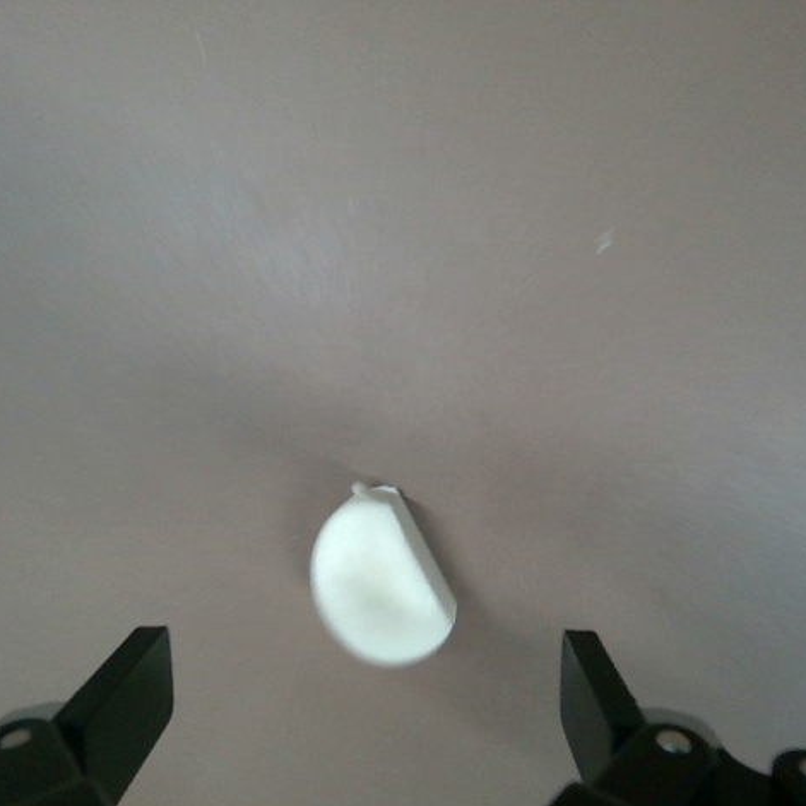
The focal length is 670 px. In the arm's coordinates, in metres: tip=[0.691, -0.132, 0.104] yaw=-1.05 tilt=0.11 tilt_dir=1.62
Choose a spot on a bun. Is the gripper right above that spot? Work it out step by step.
Bun: pixel (382, 584)
Spot straight below the gripper: (402, 575)
Offset right in the image ≈ -0.008 m
Offset up in the image ≈ -0.004 m
Image right, in the arm's axes = (cos(yaw), sin(yaw)) = (cos(-1.05), sin(-1.05)) = (0.498, -0.867)
Image up, in the arm's axes = (-sin(yaw), cos(yaw)) = (0.867, 0.498)
Move = offset right × image right + offset up × image up = -0.008 × (0.498, -0.867) + (-0.004) × (0.867, 0.498) = (-0.007, 0.005) m
Target = tip + move = (0.691, -0.132) + (-0.007, 0.005) = (0.684, -0.127) m
Length of the move = √((-0.007)² + 0.005²) = 0.009 m
Lined up (within 0.02 m)? 0.009 < 0.02, so yes
